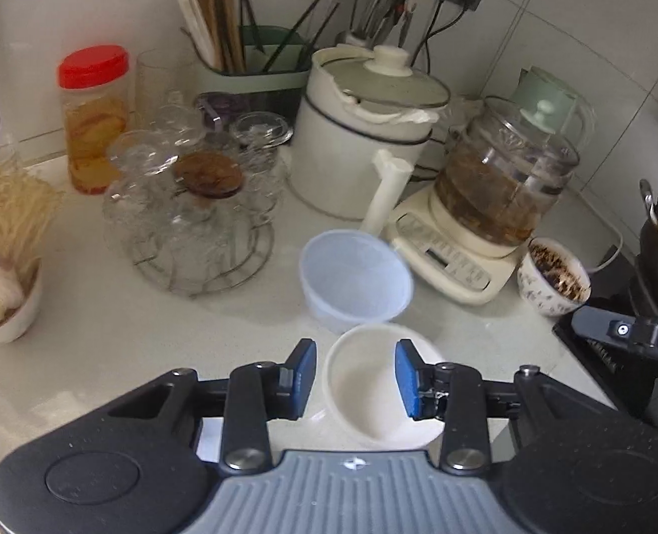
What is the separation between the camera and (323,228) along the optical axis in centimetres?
48.5

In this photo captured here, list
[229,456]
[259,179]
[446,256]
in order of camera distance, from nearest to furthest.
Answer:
[229,456] < [259,179] < [446,256]

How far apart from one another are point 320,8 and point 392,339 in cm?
50.5

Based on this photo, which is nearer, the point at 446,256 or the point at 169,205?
the point at 169,205

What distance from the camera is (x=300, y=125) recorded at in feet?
1.480

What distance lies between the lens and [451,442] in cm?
6.4

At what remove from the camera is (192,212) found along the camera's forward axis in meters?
0.305

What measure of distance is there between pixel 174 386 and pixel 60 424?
272 millimetres

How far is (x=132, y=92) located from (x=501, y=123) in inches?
17.78

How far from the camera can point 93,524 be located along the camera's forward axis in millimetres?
38

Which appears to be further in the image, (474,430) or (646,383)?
(646,383)

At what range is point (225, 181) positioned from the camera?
0.287 meters

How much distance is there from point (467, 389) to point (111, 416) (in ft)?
0.287

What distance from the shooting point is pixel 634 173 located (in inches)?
26.85

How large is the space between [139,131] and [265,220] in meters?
0.200

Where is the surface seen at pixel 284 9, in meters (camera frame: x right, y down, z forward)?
(-0.076, -0.393, 0.474)

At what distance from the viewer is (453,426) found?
0.231 ft

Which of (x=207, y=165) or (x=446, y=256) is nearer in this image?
(x=207, y=165)

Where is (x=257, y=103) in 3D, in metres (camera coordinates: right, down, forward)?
(-0.100, -0.221, 0.472)

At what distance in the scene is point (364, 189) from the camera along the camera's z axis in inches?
17.88

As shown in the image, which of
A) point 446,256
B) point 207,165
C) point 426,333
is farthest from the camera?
point 446,256

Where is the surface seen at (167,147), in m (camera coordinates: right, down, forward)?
(-0.144, -0.104, 0.297)

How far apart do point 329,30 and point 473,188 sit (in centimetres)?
33.2
